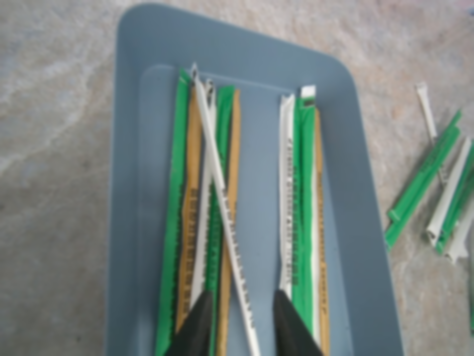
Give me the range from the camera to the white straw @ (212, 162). Around 14.2cm
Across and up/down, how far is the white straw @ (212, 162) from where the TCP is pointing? Left: 2.3cm, up: 3.5cm
